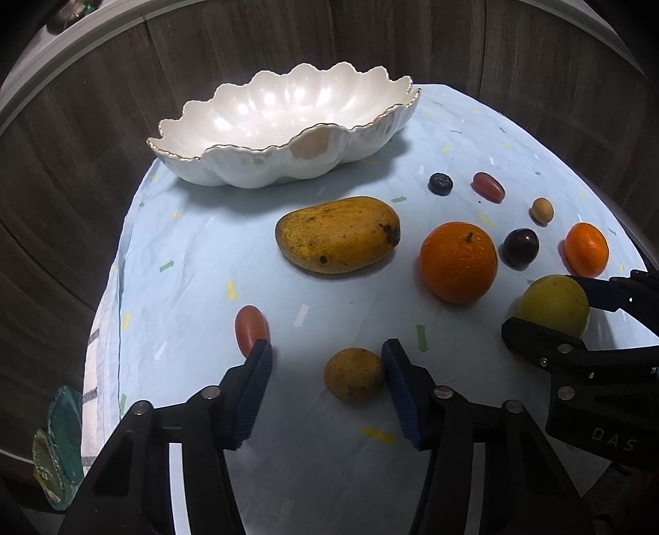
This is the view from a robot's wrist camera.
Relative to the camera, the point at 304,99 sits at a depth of 29.1 cm.
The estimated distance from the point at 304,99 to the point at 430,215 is 26.1 cm.
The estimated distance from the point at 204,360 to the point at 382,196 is 17.2 cm.
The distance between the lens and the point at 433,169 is 20.6 cm.
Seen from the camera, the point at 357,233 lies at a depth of 13.1 cm.
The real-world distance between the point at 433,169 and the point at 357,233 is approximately 13.7 cm.
